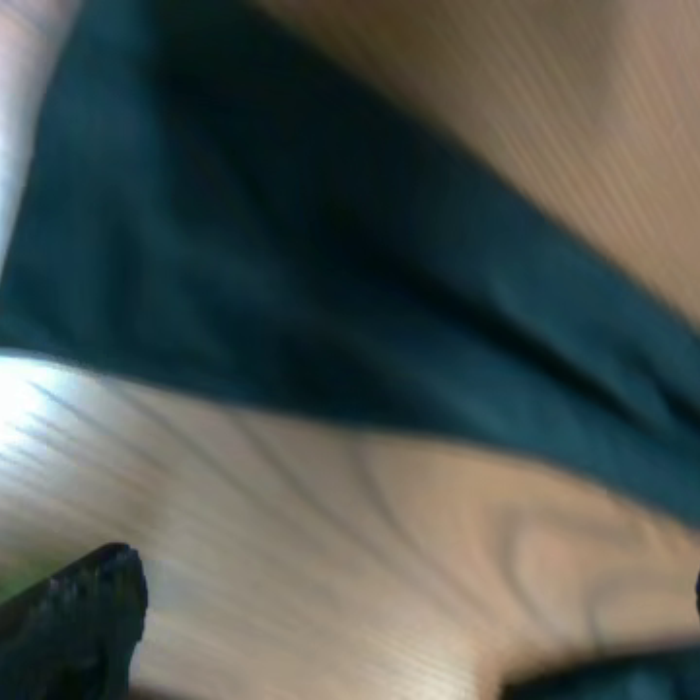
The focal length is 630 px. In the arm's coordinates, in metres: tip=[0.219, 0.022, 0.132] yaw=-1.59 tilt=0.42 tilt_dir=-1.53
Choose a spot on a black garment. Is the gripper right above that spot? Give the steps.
Black garment: pixel (275, 259)
Going straight down, the gripper lands at: (247, 285)
Offset right in the picture ≈ 0.011 m
Offset up in the picture ≈ 0.008 m
Picture right, in the arm's axes = (cos(yaw), sin(yaw)) = (cos(-1.59), sin(-1.59)) = (-0.019, -1.000)
Picture up, in the arm's axes = (-sin(yaw), cos(yaw)) = (1.000, -0.019)
Move = offset right * picture right + offset up * picture up = 0.011 * (-0.019, -1.000) + 0.008 * (1.000, -0.019) = (0.008, -0.011) m
Target = tip + move = (0.219, 0.022) + (0.008, -0.011) = (0.227, 0.011) m
Distance to move = sqrt(0.008^2 + (-0.011)^2) = 0.014 m
Lined up (within 0.02 m)? 0.014 < 0.02, so yes
